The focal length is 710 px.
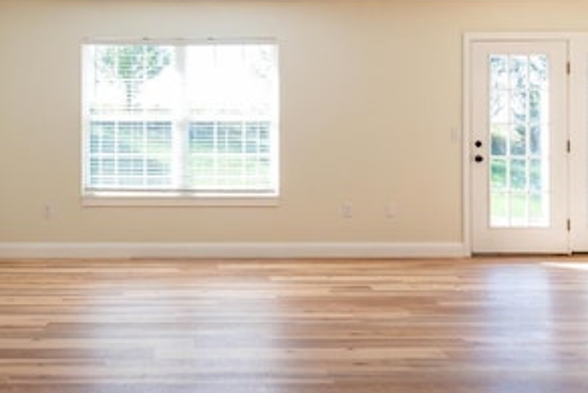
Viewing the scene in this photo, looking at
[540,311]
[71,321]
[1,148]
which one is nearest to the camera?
[71,321]

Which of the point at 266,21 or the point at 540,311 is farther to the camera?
the point at 266,21

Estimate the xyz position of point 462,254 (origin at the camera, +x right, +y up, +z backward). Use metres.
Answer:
(1.49, -0.51, -7.04)

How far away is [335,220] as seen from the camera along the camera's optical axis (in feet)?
22.5

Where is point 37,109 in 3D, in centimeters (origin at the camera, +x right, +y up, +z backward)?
(-234, 78, -622)

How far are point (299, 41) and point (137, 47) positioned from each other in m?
1.50

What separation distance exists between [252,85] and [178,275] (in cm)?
198

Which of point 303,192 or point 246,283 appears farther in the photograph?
point 303,192

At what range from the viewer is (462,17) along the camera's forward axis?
689 centimetres

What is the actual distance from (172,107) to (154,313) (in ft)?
8.52

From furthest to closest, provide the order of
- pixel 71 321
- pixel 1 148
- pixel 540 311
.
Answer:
pixel 1 148 > pixel 540 311 > pixel 71 321

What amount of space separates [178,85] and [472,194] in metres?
2.89

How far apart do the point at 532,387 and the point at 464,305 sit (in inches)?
62.2

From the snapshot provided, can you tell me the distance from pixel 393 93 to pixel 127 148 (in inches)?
99.0

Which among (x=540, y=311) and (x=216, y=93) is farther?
(x=216, y=93)

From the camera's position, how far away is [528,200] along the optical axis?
23.5ft

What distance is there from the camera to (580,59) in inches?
280

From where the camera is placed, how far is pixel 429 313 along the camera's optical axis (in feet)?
15.6

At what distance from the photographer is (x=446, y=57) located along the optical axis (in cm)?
689

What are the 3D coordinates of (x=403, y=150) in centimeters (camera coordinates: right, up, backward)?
(98, 44, -691)

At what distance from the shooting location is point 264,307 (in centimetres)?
473

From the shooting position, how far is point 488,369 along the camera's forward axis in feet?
12.1

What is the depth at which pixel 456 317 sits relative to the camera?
15.4ft
